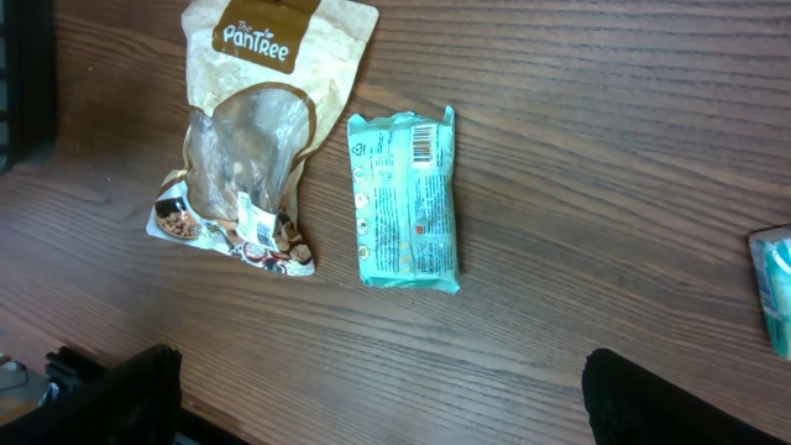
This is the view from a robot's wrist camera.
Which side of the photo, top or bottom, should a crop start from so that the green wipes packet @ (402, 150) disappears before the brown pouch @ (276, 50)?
Bottom.
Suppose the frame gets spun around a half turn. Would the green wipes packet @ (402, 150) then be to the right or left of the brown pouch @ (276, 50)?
Left.
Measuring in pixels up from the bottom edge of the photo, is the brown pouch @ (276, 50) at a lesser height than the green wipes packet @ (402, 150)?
No.
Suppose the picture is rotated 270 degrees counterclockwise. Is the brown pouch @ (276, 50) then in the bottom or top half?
Top.
